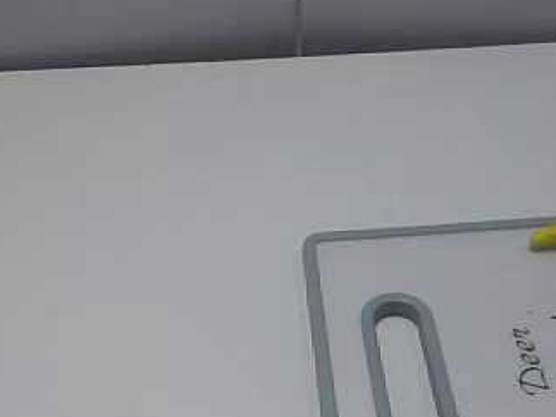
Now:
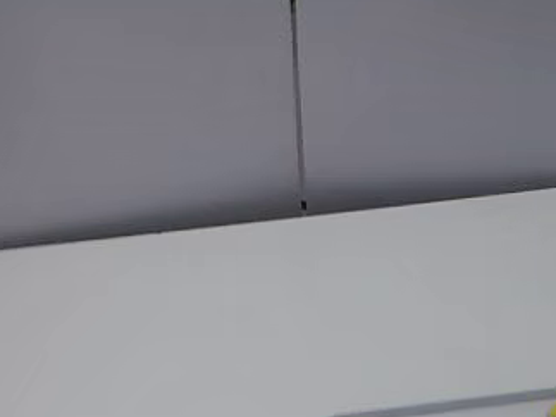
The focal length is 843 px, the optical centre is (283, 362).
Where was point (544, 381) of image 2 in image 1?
[530, 214]
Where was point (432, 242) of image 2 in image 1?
[429, 86]
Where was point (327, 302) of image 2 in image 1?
[318, 135]
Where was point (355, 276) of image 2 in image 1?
[348, 113]
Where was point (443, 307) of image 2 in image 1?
[434, 145]
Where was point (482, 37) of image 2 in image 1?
out of view
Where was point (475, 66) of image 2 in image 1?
out of view
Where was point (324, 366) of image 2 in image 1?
[311, 192]
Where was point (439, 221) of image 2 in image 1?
[437, 67]
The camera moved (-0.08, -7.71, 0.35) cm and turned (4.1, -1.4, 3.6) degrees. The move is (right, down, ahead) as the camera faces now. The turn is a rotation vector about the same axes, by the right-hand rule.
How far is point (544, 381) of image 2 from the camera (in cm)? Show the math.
Same point in image 1: (530, 214)
Lens distortion: small
With the camera's turn undone = (530, 214) rotated by (-4.1, 1.4, -3.6) degrees = (542, 259)
Shift in y = 259 - 381 = -122 px
Pixels from centre = 259 - 362 = -103 px
Depth = (focal length * move down - pixels from centre * move ahead) / shift = (843 * (-7.71) - (-103) * 0.35) / (-122) = (-6499.53 - (-36.05)) / (-122) = -6463.48 / (-122) = 53.0 cm
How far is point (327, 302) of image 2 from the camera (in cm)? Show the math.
Same point in image 1: (318, 135)
Lens distortion: small
With the camera's turn undone = (318, 135) rotated by (-4.1, 1.4, -3.6) degrees = (326, 196)
Shift in y = 196 - 302 = -106 px
Pixels from centre = 196 - 362 = -166 px
Depth = (focal length * move down - pixels from centre * move ahead) / shift = (843 * (-7.71) - (-166) * 0.35) / (-106) = (-6499.53 - (-58.1)) / (-106) = -6441.43 / (-106) = 60.8 cm
